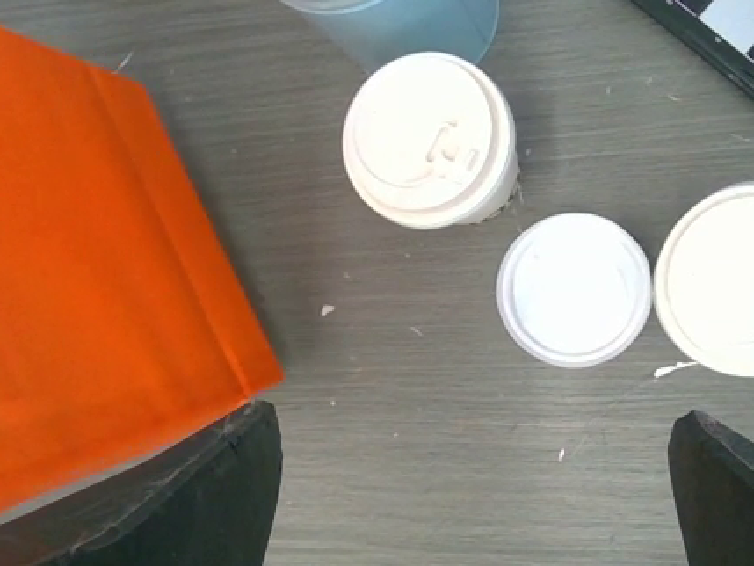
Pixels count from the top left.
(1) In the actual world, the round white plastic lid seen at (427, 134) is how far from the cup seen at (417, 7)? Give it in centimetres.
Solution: 6.9 cm
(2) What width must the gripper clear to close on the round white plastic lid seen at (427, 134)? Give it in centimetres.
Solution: 8.8 cm
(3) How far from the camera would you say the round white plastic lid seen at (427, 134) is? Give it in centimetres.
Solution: 38.2 cm
